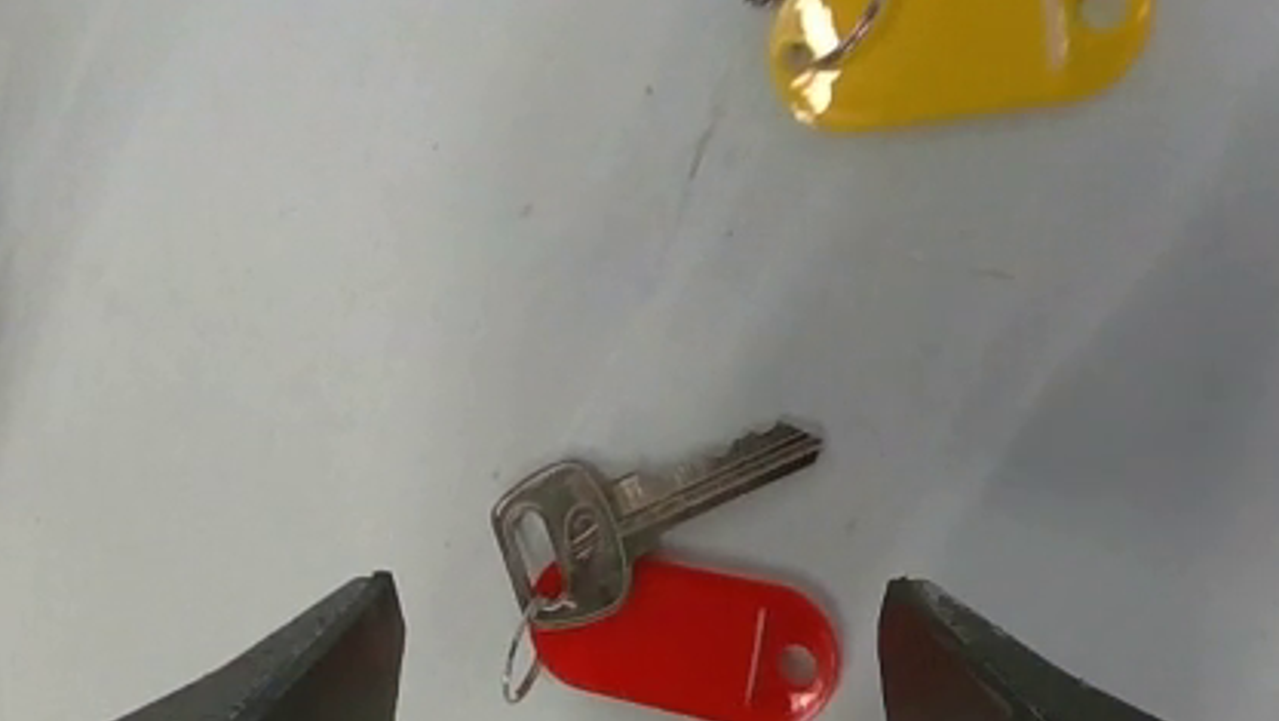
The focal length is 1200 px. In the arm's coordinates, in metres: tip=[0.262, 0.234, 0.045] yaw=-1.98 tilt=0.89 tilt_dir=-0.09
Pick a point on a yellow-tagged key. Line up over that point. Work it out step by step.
Yellow-tagged key: at (1013, 19)
Where the gripper would land: (713, 569)
Error right in the image ≈ 0.042 m
Error up in the image ≈ 0.073 m
Image right, in the arm's axes = (cos(yaw), sin(yaw)) = (cos(-1.98), sin(-1.98)) = (-0.398, -0.917)
Image up, in the arm's axes = (-sin(yaw), cos(yaw)) = (0.917, -0.398)
Move = error right × image right + error up × image up = 0.042 × (-0.398, -0.917) + 0.073 × (0.917, -0.398) = (0.050, -0.068) m
Goal = tip + move = (0.262, 0.234) + (0.050, -0.068) = (0.312, 0.166) m
Distance to move = √(0.050² + (-0.068)²) = 0.084 m
Lined up already (within 0.02 m)? 0.084 ≥ 0.02, so no
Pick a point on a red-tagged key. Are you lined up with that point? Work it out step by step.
Red-tagged key: at (706, 642)
Where the gripper would land: (713, 569)
Error right in the image ≈ -0.001 m
Error up in the image ≈ -0.010 m
Image right, in the arm's axes = (cos(yaw), sin(yaw)) = (cos(-1.98), sin(-1.98)) = (-0.398, -0.917)
Image up, in the arm's axes = (-sin(yaw), cos(yaw)) = (0.917, -0.398)
Move = error right × image right + error up × image up = -0.001 × (-0.398, -0.917) + (-0.010) × (0.917, -0.398) = (-0.009, 0.005) m
Goal = tip + move = (0.262, 0.234) + (-0.009, 0.005) = (0.253, 0.239) m
Distance to move = √((-0.009)² + 0.005²) = 0.010 m
Lined up (within 0.02 m)? 0.010 < 0.02, so yes
